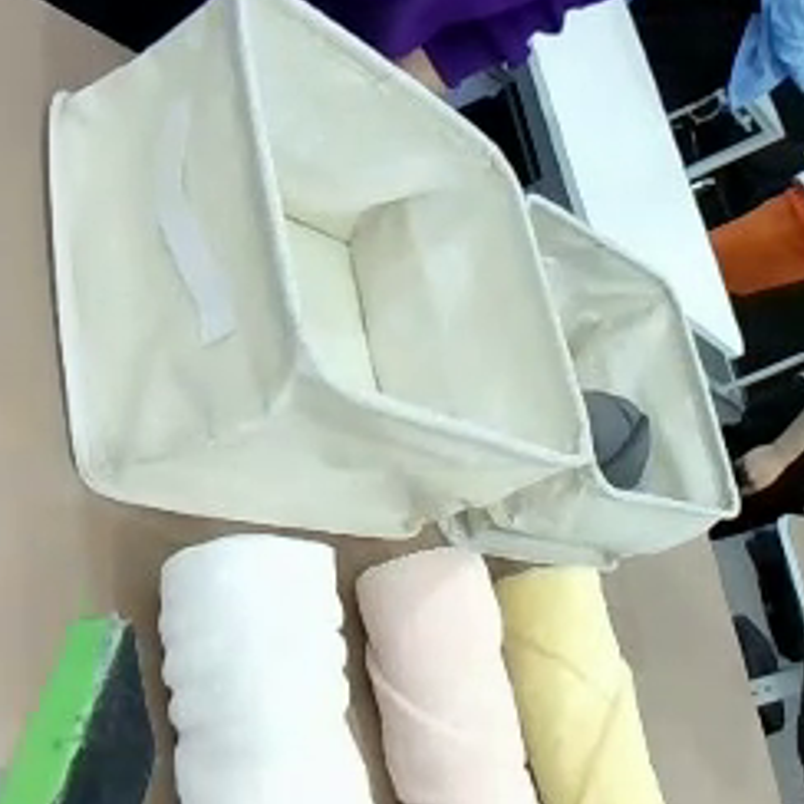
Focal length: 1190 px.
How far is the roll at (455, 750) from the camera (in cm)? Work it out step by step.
Physical size ~ 7.2 cm
Opposite edges: (387, 767), (518, 735)
Size in the image = sqrt((518 - 387)**2 + (767 - 735)**2) = 135 px
Distance = focal length * physical size / size in the image = 1190 * 7.2 / 135 = 63.5 cm
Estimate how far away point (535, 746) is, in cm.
73.7
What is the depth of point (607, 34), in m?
1.906
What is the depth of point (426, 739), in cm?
59.3
